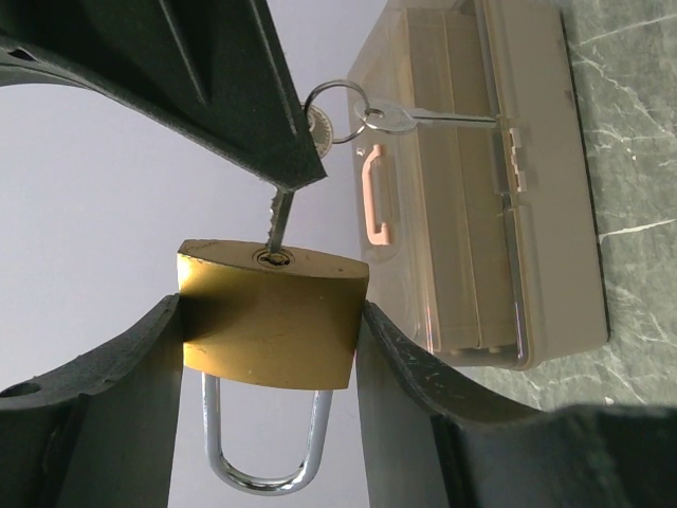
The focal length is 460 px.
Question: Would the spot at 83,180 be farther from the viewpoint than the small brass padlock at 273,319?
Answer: yes

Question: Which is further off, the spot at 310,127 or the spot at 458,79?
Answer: spot at 458,79

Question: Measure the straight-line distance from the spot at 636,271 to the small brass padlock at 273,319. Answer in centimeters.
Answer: 47.0

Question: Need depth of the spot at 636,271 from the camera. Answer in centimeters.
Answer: 48.1

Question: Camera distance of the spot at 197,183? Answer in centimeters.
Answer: 71.0

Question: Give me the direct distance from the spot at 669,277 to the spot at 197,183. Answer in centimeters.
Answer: 60.6

